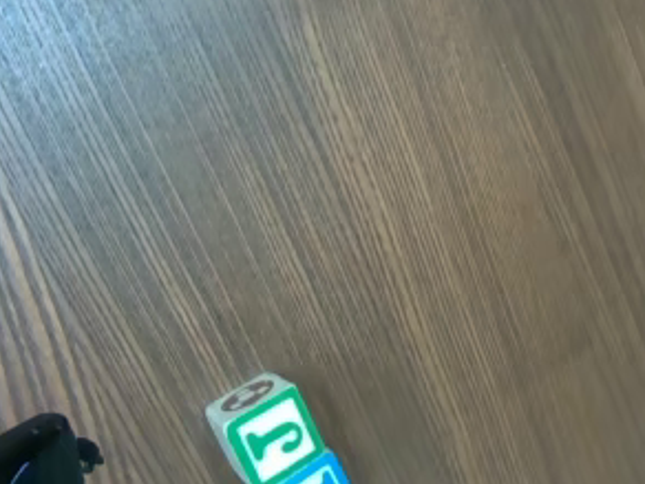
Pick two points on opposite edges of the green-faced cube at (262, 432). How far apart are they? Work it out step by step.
True size ~ 3.2 cm
Edge pixels: (225, 454), (306, 408)
Apparent size = sqrt((306 - 225)**2 + (454 - 408)**2) = 93 px
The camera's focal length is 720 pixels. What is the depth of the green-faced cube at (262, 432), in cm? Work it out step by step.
Distance from the camera = focal length * true size / apparent size = 720 * 3.2 / 93 = 24.8 cm
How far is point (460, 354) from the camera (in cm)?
33.6
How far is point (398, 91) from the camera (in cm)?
32.6
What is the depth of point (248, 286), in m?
0.288
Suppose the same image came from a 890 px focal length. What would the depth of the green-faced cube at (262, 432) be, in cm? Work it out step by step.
Distance from the camera = focal length * true size / apparent size = 890 * 3.2 / 93 = 30.6 cm
